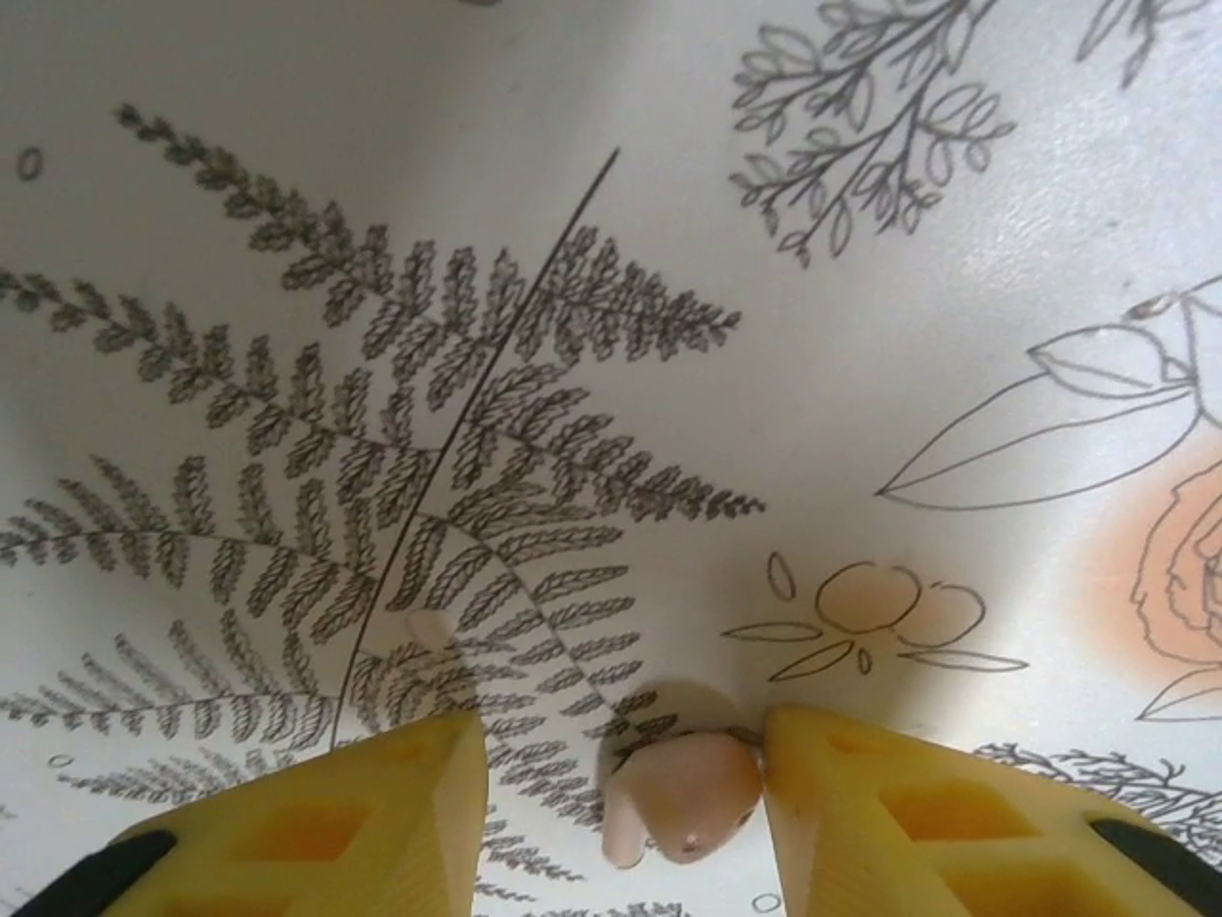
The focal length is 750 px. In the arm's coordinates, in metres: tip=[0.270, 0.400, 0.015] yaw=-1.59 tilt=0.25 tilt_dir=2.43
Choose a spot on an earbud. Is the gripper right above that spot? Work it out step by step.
Earbud: pixel (684, 793)
Going straight down, the gripper lands at: (626, 742)
Offset right in the image ≈ 0.007 m
Offset up in the image ≈ 0.000 m
Image right, in the arm's axes = (cos(yaw), sin(yaw)) = (cos(-1.59), sin(-1.59)) = (-0.019, -1.000)
Image up, in the arm's axes = (-sin(yaw), cos(yaw)) = (1.000, -0.019)
Move = offset right · image right + offset up · image up = 0.007 · (-0.019, -1.000) + 0.000 · (1.000, -0.019) = (0.000, -0.007) m
New position = tip + move = (0.270, 0.400) + (0.000, -0.007) = (0.270, 0.393) m
Length of the move = √(0.000² + (-0.007)²) = 0.007 m
Lined up (within 0.02 m)? 0.007 < 0.02, so yes
